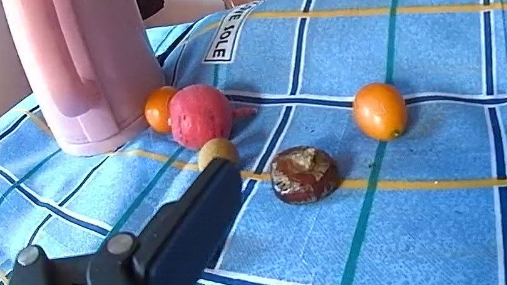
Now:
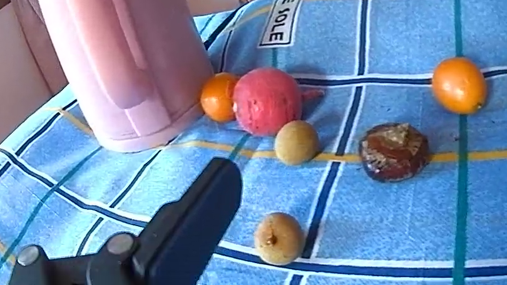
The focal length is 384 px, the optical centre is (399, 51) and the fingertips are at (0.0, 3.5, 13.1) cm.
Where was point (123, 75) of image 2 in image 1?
[67, 86]
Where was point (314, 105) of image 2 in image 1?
[245, 122]
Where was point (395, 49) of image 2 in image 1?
[328, 70]
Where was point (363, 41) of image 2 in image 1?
[298, 61]
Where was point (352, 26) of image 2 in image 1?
[289, 46]
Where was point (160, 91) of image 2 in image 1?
[108, 101]
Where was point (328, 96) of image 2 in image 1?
[260, 114]
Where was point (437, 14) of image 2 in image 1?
[371, 36]
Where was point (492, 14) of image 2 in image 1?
[426, 38]
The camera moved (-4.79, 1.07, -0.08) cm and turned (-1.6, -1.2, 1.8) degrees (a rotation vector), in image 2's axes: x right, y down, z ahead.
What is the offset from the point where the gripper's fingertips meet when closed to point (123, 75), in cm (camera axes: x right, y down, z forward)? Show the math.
Match in image 1: (67, 86)
Lens distortion: too large to triangulate
Depth by eye ≈ 18.5 cm
Right of the camera ≈ -16.4 cm
Down from the camera ≈ 1.4 cm
From the fingertips = (right, down, depth) - fingertips = (-16.4, 1.4, 18.5) - (0.0, 3.5, 13.1) = (-16.4, -2.1, 5.4) cm
Between the fingers? no
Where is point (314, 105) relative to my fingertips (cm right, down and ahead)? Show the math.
Match in image 1: (245, 122)
Lens distortion: too large to triangulate
Depth by eye ≈ 28.7 cm
Right of the camera ≈ -6.5 cm
Down from the camera ≈ 4.1 cm
From the fingertips = (right, down, depth) - fingertips = (-6.5, 4.1, 28.7) - (0.0, 3.5, 13.1) = (-6.5, 0.6, 15.6) cm
Between the fingers? no
